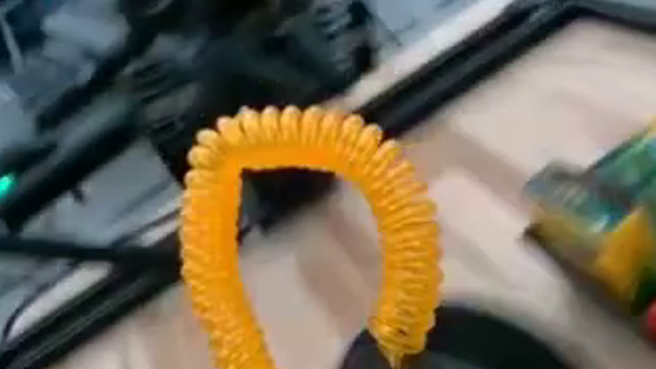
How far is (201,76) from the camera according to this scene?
1.395 feet

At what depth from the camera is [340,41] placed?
0.501m

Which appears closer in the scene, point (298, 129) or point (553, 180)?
point (298, 129)

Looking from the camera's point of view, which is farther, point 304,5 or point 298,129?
point 304,5

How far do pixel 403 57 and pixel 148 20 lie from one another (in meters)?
0.428

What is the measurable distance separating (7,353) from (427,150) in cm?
49.3

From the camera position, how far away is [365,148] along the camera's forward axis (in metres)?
0.116

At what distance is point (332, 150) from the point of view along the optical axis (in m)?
0.117

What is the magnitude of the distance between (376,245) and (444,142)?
0.143 metres

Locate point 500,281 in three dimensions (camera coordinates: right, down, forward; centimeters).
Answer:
(12.8, 7.2, 50.1)

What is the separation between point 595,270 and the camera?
0.384m

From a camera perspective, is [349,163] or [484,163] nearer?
[349,163]

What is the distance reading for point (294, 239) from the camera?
2.195 ft

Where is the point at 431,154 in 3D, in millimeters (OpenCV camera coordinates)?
(101, -28, 678)

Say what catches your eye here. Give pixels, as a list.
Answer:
- orange coiled ring (309,258)

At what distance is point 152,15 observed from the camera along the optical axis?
48.8 centimetres

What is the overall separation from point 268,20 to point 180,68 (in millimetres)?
72

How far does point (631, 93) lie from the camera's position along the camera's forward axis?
60.6 centimetres
